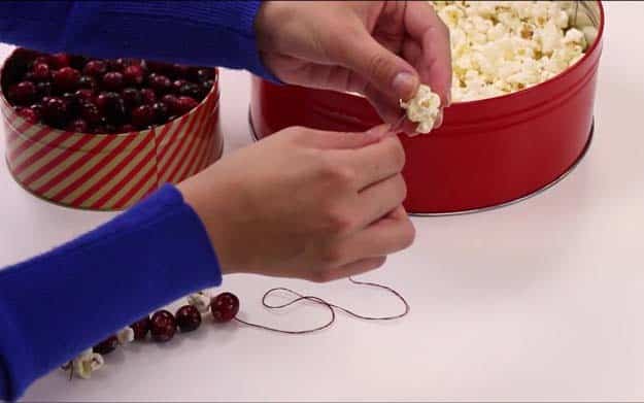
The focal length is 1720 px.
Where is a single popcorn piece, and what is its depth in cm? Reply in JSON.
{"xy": [422, 108], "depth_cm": 92.4}
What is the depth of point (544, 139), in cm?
105.1
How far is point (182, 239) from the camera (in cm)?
86.2
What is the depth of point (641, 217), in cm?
104.9
